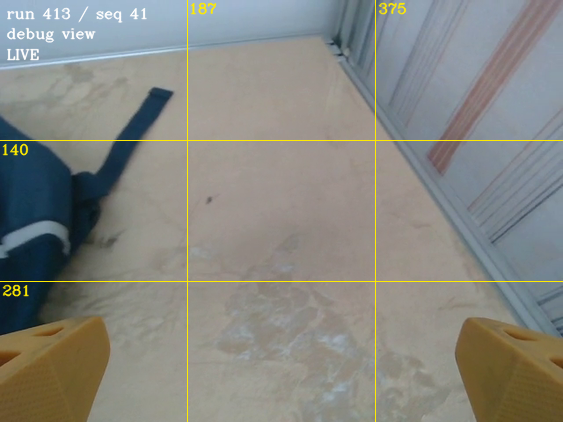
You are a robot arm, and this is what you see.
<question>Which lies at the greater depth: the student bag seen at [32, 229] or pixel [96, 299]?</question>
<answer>pixel [96, 299]</answer>
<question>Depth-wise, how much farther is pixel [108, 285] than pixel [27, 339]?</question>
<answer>about 19.8 centimetres</answer>
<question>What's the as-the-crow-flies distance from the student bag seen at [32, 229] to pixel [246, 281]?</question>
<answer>about 15.7 centimetres</answer>
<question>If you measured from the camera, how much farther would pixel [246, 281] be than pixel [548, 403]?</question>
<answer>about 22.3 centimetres</answer>
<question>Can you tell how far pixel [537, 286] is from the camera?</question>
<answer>about 32.4 centimetres</answer>
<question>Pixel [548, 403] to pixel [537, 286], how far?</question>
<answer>about 32.5 centimetres</answer>
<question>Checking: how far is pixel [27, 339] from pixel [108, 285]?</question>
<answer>about 21.6 centimetres</answer>
